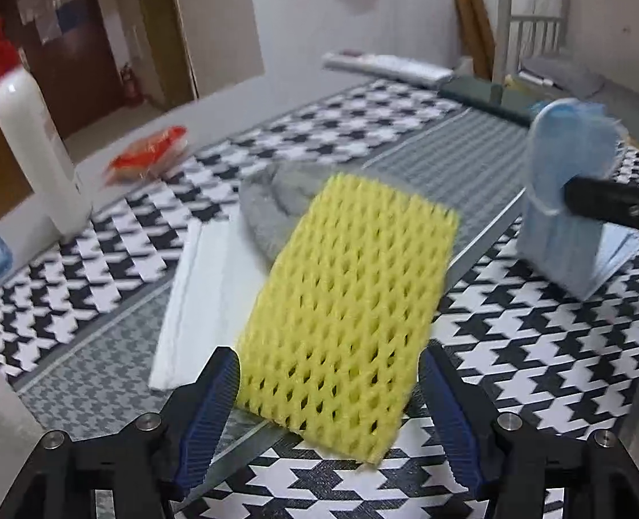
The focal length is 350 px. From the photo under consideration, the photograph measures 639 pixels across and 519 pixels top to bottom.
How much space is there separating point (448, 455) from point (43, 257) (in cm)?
31.8

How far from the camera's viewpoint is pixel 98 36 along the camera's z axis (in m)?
2.394

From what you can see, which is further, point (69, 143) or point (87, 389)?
point (69, 143)

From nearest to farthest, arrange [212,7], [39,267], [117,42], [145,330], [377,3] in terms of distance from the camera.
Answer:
1. [145,330]
2. [39,267]
3. [212,7]
4. [377,3]
5. [117,42]

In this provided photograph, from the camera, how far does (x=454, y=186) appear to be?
9.08 inches

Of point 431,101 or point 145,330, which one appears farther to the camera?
point 431,101

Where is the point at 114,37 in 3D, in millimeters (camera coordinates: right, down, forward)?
(-2031, -2177, 2516)

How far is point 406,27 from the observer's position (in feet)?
4.881

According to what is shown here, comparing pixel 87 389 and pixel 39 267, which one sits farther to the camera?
pixel 39 267

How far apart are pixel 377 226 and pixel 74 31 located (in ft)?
12.445

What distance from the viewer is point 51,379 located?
154 mm

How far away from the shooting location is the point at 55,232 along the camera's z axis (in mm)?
256

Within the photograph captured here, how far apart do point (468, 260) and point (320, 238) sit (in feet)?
0.289

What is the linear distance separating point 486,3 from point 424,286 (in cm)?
246.1

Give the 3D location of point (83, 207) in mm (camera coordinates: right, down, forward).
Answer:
(-200, -44, 247)

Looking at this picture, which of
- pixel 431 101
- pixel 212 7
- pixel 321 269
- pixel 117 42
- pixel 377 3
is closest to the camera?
pixel 321 269

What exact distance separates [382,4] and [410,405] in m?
1.751

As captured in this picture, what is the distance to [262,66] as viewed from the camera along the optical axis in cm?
120.0

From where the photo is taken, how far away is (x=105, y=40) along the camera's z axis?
247.3 centimetres

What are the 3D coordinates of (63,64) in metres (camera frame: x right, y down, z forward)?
(-2.470, -1.868, 2.307)

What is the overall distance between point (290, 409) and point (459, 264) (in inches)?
4.65

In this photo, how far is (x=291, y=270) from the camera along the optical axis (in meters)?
0.151

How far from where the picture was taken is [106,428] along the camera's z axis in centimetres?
13.4
